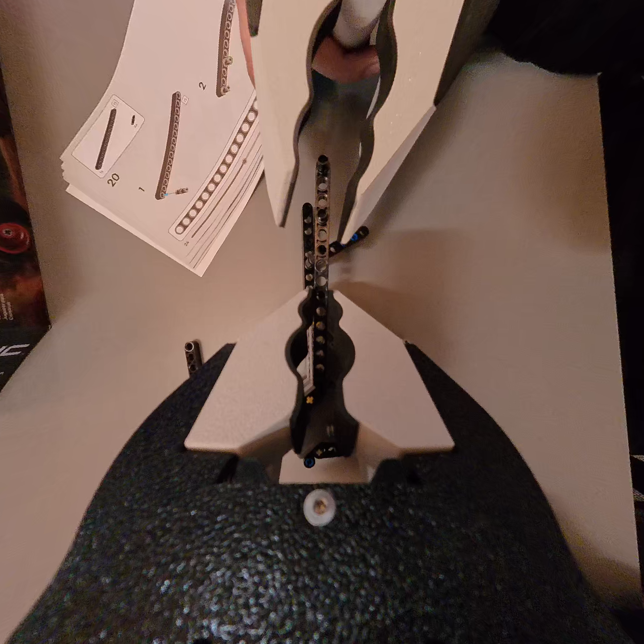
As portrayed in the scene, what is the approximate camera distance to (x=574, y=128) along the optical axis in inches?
7.76

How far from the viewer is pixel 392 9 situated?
0.10 metres

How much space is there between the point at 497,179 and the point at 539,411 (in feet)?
0.57

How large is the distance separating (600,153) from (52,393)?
17.73 inches

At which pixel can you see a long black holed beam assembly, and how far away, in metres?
[322, 216], 0.147 metres

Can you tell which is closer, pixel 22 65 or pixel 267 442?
pixel 267 442

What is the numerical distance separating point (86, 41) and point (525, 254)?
0.37 metres

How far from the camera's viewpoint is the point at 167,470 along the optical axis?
0.195 ft

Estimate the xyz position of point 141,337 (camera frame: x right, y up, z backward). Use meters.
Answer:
(-0.139, -0.012, -0.209)

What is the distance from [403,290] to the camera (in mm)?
203

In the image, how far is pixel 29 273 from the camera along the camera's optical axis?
0.20m

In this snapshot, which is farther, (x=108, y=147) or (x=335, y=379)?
(x=108, y=147)

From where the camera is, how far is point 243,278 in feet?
0.68

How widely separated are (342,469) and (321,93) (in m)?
0.28

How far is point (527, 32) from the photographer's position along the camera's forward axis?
7.07 inches

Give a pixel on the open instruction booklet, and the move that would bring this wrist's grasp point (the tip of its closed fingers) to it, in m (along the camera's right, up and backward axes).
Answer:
(167, 139), offset (-0.118, 0.124, -0.053)

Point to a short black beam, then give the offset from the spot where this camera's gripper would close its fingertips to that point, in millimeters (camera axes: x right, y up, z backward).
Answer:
(193, 359), offset (-96, -42, -50)

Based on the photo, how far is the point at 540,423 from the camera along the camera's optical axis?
19.9cm

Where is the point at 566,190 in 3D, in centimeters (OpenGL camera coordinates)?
(17.9, 9.6, -19.8)

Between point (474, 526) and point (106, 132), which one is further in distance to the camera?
point (106, 132)
